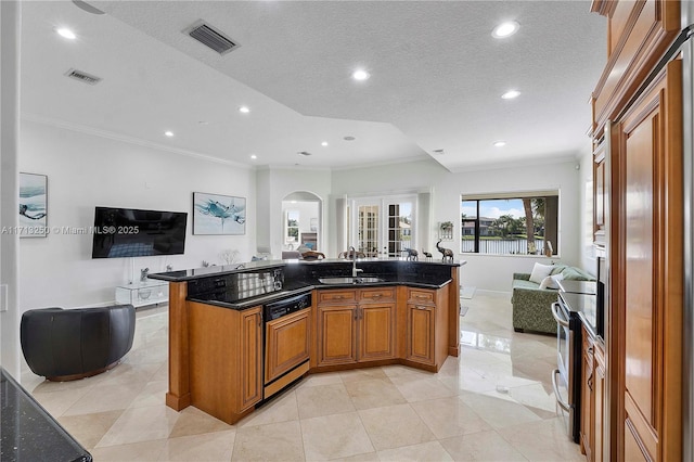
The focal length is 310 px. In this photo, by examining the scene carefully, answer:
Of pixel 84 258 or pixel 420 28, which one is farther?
pixel 84 258

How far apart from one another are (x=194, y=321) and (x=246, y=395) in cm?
70

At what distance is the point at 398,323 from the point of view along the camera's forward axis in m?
3.27

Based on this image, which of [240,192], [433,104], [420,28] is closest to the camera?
[420,28]

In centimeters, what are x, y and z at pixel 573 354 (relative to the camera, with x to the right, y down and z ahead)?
(146, 79, 202)

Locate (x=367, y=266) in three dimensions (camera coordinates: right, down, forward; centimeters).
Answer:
(25, 43, 385)

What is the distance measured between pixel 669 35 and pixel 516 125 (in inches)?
145

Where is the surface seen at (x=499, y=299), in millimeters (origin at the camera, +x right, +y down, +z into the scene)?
(3103, 1402, 6363)

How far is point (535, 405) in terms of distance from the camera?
8.46ft

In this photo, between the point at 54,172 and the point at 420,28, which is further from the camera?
the point at 54,172

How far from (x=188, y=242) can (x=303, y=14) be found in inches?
227

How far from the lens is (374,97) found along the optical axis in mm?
3145

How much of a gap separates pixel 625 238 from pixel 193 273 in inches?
109

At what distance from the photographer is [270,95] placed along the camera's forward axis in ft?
10.1

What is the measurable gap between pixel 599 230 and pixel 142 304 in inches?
244

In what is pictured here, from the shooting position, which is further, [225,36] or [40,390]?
[40,390]

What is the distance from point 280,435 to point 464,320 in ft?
12.0

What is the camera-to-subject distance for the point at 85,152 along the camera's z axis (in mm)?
5055

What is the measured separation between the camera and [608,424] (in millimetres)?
1231

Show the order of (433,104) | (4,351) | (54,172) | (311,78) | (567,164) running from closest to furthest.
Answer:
1. (4,351)
2. (311,78)
3. (433,104)
4. (54,172)
5. (567,164)

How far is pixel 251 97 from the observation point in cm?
390

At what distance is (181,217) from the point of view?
6.31m

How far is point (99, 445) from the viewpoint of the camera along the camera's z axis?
81.8 inches
